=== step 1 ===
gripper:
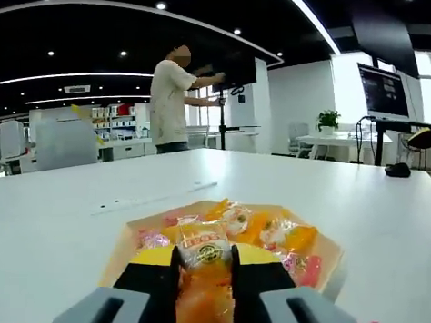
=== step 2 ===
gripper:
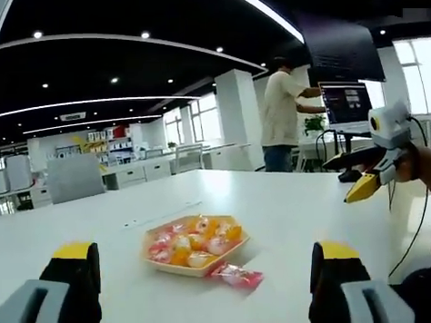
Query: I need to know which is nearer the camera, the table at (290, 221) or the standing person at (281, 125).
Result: table
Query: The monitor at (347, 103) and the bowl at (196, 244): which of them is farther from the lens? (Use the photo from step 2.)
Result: monitor
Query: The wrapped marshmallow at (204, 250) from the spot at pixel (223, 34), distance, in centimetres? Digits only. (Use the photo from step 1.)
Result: 412
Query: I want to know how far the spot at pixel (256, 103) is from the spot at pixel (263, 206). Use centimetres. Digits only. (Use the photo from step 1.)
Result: 410
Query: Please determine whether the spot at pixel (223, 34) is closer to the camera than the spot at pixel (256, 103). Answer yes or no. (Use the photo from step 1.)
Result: yes
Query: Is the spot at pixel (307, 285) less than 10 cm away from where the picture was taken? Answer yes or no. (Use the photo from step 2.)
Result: no
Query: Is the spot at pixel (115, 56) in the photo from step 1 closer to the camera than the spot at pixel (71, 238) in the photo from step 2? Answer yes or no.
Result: no
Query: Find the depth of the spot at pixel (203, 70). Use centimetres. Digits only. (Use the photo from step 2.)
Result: 444
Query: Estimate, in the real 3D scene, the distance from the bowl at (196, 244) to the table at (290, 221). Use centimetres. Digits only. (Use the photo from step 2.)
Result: 22
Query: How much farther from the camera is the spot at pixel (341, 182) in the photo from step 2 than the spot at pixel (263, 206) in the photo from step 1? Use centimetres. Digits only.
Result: 33
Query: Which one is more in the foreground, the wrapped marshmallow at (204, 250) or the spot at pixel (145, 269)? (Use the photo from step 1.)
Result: spot at pixel (145, 269)
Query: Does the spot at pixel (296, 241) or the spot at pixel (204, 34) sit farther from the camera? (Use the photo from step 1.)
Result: spot at pixel (204, 34)
